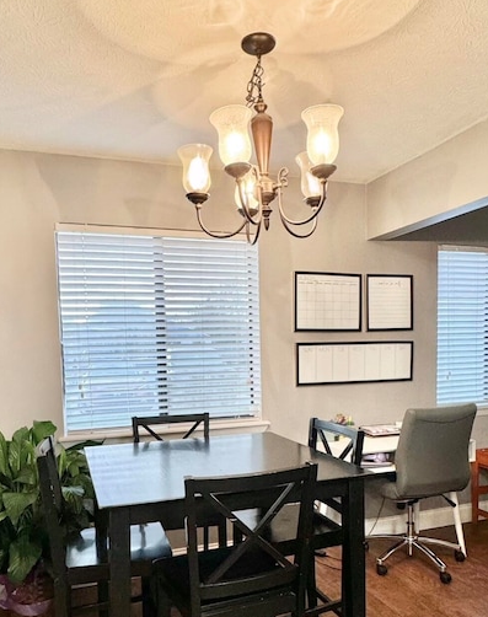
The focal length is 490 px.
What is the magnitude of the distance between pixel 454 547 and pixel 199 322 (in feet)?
7.17

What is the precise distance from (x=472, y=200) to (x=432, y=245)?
110cm

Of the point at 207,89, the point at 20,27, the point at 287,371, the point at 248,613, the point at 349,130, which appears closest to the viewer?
the point at 248,613

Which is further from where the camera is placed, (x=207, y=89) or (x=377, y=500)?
(x=377, y=500)

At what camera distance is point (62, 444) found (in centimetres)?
280

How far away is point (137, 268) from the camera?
304 centimetres

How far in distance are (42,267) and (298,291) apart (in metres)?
1.62

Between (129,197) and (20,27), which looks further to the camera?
(129,197)

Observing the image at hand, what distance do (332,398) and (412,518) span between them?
94cm

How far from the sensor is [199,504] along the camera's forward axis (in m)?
1.43

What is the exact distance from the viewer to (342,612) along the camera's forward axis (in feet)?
6.46

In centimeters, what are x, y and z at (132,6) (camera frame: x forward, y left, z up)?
(169, 36, 96)

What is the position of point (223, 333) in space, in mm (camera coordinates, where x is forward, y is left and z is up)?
(3232, 140, -178)

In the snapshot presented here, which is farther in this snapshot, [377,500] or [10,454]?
[377,500]

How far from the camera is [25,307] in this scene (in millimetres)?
2795

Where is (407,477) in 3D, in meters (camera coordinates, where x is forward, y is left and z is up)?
(2.82, -0.95, -1.00)

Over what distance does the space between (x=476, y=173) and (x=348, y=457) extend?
1688mm

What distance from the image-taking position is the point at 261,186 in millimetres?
1848

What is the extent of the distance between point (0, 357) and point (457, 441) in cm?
271

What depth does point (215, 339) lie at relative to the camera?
10.5 ft

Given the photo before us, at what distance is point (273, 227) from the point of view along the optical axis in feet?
10.9

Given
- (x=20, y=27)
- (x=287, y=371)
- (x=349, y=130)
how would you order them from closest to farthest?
(x=20, y=27) → (x=349, y=130) → (x=287, y=371)

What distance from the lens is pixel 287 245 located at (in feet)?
11.0
